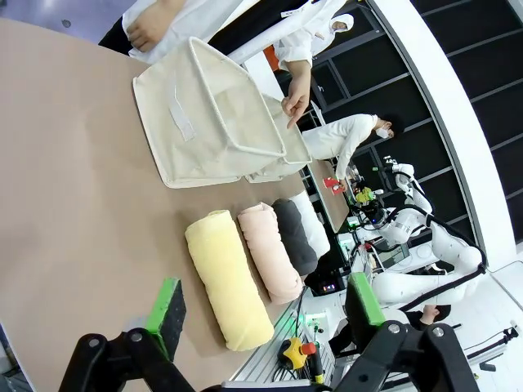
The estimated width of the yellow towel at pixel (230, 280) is 7.4 cm.
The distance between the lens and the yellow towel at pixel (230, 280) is 42.4 cm.
